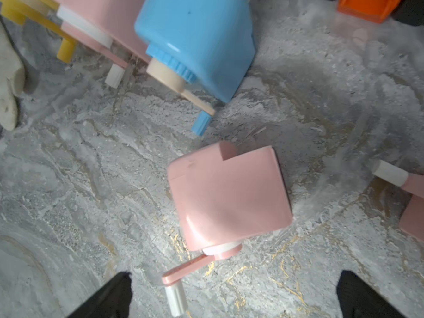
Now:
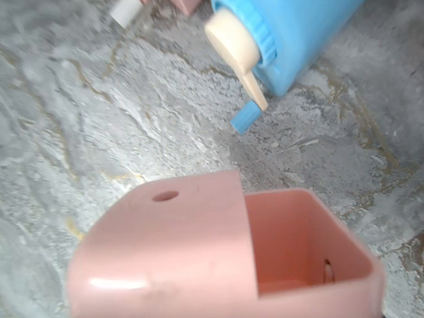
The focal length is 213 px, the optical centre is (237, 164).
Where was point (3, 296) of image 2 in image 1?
[62, 306]
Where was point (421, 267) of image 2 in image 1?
[383, 212]
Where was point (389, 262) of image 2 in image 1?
[352, 213]
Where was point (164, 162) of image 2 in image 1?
[157, 174]
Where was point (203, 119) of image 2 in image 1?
[179, 135]
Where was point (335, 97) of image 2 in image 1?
[271, 91]
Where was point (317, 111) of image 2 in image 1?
[260, 105]
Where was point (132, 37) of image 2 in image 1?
[123, 93]
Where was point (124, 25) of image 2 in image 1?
[115, 86]
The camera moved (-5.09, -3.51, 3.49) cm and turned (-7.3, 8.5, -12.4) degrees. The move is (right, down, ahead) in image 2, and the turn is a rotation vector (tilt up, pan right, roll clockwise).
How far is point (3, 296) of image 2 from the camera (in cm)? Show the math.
Same point in image 1: (62, 306)
Lens distortion: small, but non-square pixels can throw off triangulation
Estimated depth ≈ 17.7 cm
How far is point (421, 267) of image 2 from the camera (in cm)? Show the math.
Same point in image 1: (383, 212)
Lens distortion: small, but non-square pixels can throw off triangulation
Estimated depth ≈ 15.2 cm
